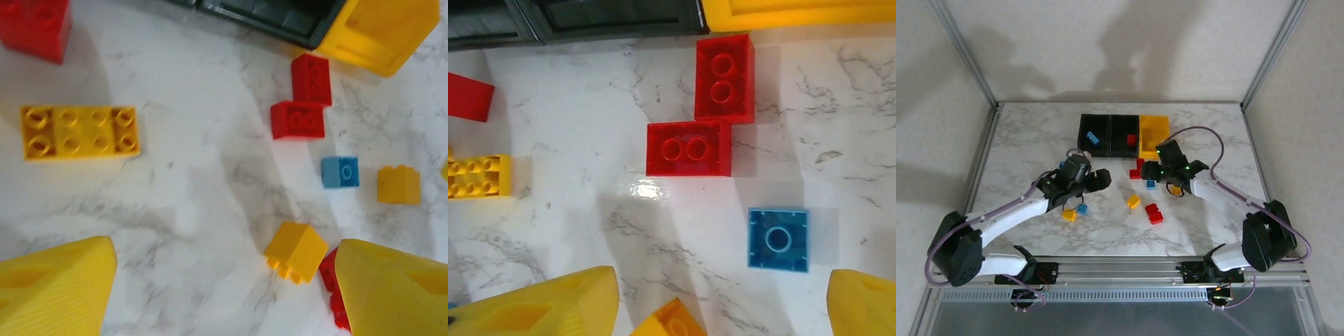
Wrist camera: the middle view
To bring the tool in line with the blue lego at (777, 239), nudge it right.
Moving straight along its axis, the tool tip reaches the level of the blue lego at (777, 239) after 0.07 m.
